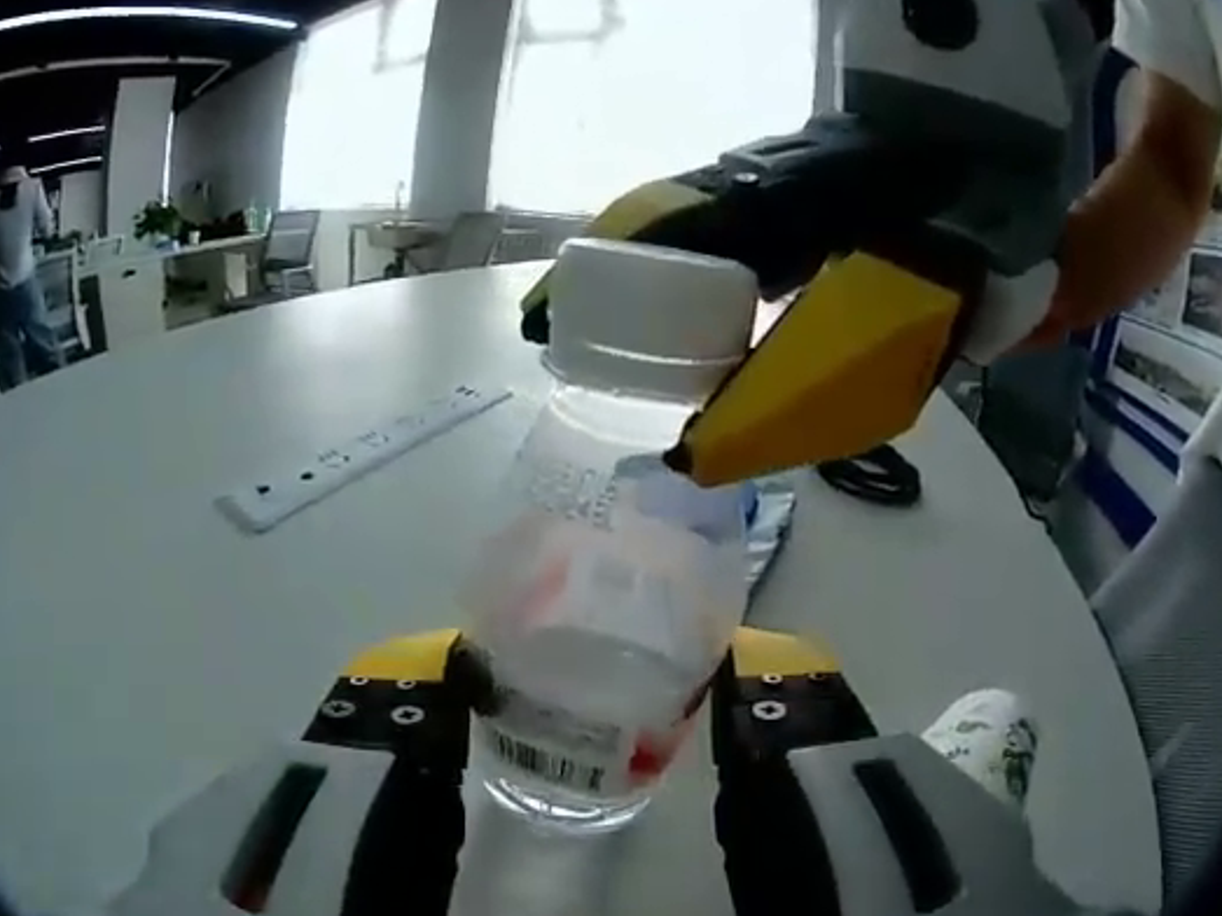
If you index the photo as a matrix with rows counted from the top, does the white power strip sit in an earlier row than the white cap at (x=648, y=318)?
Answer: no
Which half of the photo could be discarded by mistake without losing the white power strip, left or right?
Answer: right
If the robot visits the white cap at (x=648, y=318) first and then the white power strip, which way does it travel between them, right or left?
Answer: left
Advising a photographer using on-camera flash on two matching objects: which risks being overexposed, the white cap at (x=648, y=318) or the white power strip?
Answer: the white cap
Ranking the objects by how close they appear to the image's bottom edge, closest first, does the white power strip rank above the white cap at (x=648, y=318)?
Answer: yes
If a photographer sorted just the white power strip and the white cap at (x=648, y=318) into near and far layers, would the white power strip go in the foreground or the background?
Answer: the background
